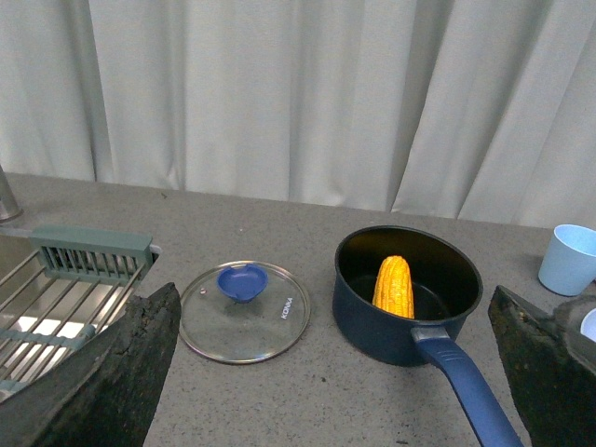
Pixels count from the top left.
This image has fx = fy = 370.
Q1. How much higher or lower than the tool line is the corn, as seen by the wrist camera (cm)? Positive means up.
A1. -21.1

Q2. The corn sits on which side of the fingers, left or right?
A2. right

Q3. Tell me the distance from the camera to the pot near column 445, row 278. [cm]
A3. 49.1

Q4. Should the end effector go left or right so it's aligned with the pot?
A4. right

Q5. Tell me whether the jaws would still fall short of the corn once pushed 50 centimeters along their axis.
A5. no

